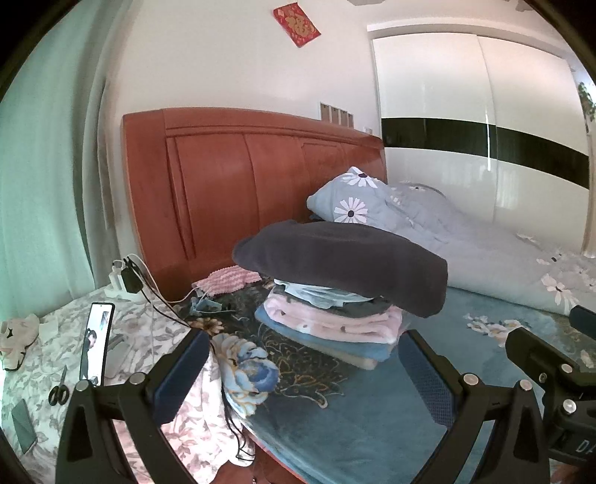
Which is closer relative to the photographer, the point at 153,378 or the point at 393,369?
the point at 153,378

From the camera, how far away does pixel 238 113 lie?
0.70 metres

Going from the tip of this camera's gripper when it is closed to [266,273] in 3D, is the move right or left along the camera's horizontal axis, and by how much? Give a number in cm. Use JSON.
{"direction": "left", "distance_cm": 6.7}

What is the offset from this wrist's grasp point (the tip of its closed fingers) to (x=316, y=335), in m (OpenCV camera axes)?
(0.032, 0.118, 0.325)

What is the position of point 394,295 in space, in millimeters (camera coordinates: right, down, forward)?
(147, 54, 337)

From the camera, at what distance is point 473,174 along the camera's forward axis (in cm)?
137.6

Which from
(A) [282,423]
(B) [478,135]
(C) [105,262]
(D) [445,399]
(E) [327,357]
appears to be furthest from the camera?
(B) [478,135]

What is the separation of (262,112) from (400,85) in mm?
1608

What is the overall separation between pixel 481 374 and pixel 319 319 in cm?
38.9

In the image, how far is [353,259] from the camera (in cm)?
37.3

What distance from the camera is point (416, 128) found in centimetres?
156.2

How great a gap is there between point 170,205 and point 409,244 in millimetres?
638

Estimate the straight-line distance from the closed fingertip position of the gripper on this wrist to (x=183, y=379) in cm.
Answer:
7.4

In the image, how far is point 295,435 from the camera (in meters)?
0.29

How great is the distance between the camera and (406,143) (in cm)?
168.1

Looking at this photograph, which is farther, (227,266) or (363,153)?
(363,153)

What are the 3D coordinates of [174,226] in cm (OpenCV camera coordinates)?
(-38.4, -10.5, 61.1)

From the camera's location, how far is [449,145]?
1.43 metres

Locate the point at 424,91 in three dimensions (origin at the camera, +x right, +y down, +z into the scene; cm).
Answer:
(107.0, -148.1, 135.5)

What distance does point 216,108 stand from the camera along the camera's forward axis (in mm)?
643

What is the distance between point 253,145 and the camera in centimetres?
75.7

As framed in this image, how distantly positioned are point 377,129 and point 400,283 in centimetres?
196.1

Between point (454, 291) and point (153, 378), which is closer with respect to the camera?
point (153, 378)

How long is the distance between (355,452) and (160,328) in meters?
0.44

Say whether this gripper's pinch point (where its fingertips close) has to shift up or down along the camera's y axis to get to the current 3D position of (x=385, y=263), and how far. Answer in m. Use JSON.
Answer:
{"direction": "up", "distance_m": 0.032}

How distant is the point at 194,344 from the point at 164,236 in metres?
0.62

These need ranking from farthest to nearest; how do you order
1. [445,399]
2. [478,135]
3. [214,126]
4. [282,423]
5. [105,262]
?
[478,135], [214,126], [105,262], [282,423], [445,399]
